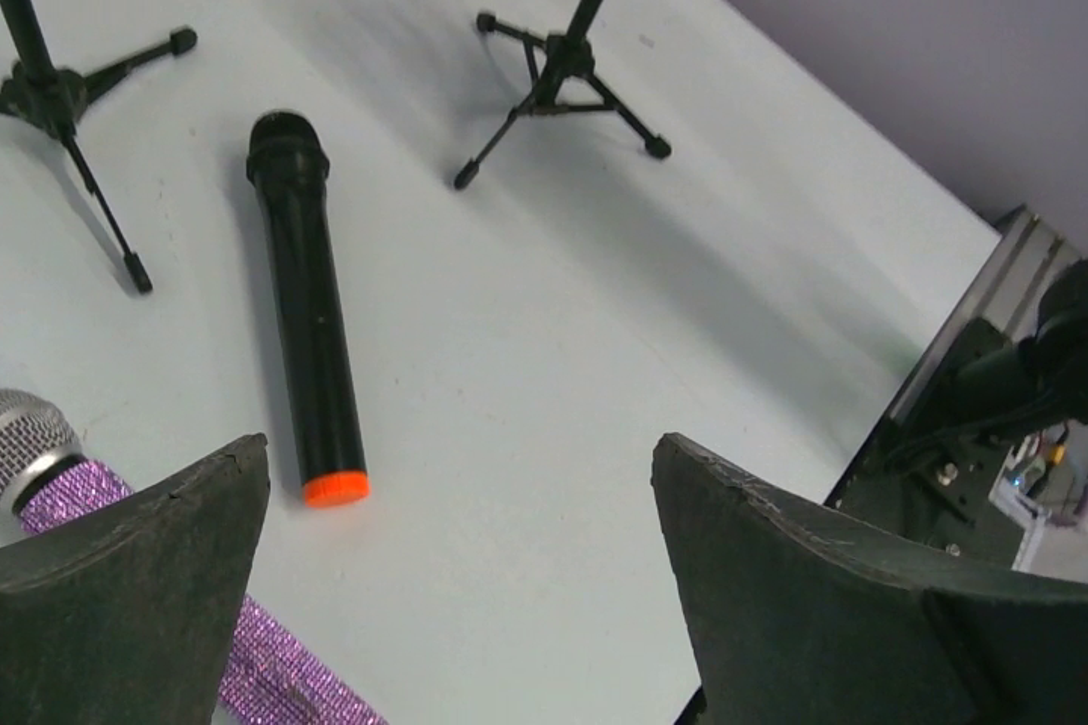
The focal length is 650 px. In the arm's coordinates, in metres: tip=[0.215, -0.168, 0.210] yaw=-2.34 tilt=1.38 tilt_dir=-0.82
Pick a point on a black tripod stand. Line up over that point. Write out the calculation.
Black tripod stand: at (46, 97)
Going straight down, the gripper lands at: (359, 595)
Gap right in the image ≈ -0.199 m
Gap up in the image ≈ 0.249 m
Image right, in the arm's axes = (cos(yaw), sin(yaw)) = (cos(-2.34), sin(-2.34)) = (-0.696, -0.718)
Image up, in the arm's axes = (-sin(yaw), cos(yaw)) = (0.718, -0.696)
Move = gap right × image right + gap up × image up = -0.199 × (-0.696, -0.718) + 0.249 × (0.718, -0.696) = (0.317, -0.030) m
Target = tip + move = (0.215, -0.168) + (0.317, -0.030) = (0.532, -0.198) m
Length of the move = √(0.317² + (-0.030)²) = 0.318 m
Lined up to begin with (within 0.02 m)? 0.318 ≥ 0.02, so no
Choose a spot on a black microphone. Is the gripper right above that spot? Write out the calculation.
Black microphone: at (286, 165)
Going straight down, the gripper lands at: (359, 595)
Gap right in the image ≈ -0.066 m
Gap up in the image ≈ 0.230 m
Image right, in the arm's axes = (cos(yaw), sin(yaw)) = (cos(-2.34), sin(-2.34)) = (-0.696, -0.718)
Image up, in the arm's axes = (-sin(yaw), cos(yaw)) = (0.718, -0.696)
Move = gap right × image right + gap up × image up = -0.066 × (-0.696, -0.718) + 0.230 × (0.718, -0.696) = (0.211, -0.113) m
Target = tip + move = (0.215, -0.168) + (0.211, -0.113) = (0.426, -0.281) m
Length of the move = √(0.211² + (-0.113)²) = 0.239 m
Lined up (within 0.02 m)? 0.239 ≥ 0.02, so no
